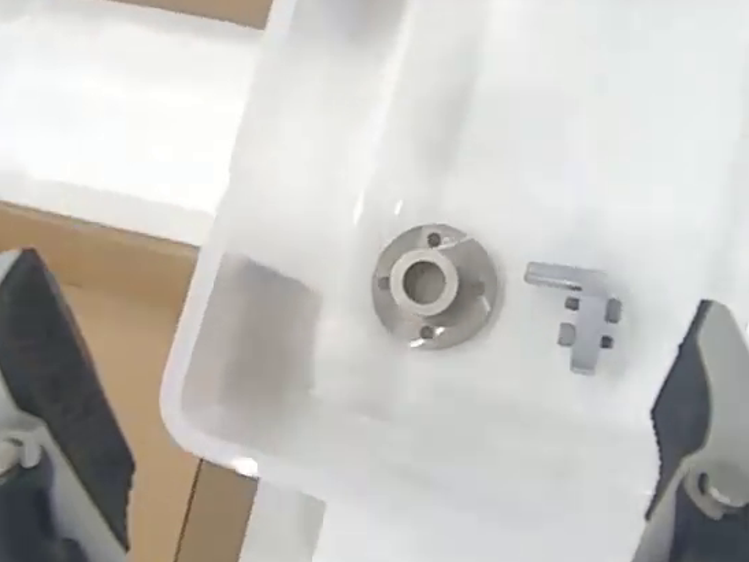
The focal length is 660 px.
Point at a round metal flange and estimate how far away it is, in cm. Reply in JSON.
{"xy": [433, 284], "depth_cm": 28.1}
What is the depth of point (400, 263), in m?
0.277
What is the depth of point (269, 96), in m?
0.245
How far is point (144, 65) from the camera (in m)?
0.357
